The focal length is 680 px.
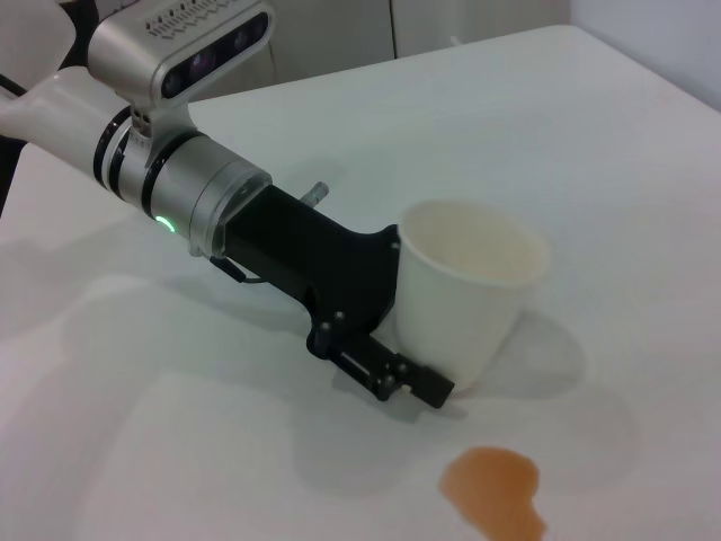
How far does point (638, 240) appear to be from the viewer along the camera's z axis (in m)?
0.472

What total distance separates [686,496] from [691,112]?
0.402 m

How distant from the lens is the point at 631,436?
1.141 feet

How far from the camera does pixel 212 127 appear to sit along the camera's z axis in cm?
67.4

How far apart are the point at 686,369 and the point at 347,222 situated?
256mm

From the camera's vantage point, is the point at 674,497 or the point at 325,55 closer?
the point at 674,497

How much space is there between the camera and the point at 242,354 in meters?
0.419

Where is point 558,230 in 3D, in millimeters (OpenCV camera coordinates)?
(136, -30, 489)

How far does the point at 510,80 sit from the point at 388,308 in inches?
16.49

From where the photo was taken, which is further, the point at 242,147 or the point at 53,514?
the point at 242,147

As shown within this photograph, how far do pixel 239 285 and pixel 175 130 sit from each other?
14.2cm

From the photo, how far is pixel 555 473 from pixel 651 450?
0.165 feet

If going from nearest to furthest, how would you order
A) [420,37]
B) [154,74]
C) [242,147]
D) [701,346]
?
[154,74] < [701,346] < [242,147] < [420,37]

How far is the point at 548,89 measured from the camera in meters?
0.671

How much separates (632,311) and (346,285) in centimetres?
18.5

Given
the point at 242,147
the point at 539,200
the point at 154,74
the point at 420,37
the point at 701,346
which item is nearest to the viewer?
the point at 154,74

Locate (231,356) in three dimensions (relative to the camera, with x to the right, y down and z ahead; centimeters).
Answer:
(-8.4, 5.2, 41.8)

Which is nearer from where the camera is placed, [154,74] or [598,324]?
[154,74]

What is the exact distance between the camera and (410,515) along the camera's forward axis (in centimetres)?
32.3

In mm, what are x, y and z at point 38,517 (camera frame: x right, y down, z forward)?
(-164, 122, 342)

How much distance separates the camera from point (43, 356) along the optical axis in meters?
0.435

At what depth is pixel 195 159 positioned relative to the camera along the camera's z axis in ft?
1.176

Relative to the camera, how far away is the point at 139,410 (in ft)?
1.283
